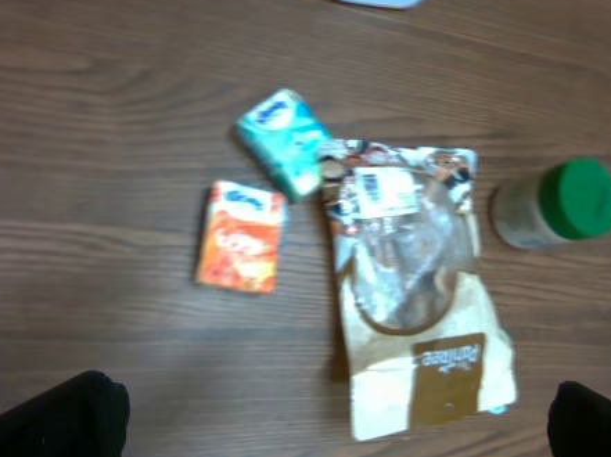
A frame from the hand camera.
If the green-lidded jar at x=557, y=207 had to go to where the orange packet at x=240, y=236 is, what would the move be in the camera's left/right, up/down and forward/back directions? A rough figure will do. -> left by 24 cm / down by 2 cm / back by 5 cm
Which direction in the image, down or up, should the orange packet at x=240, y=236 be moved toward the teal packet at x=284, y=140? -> up
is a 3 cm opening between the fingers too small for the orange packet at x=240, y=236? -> yes
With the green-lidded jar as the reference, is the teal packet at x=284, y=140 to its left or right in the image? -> left
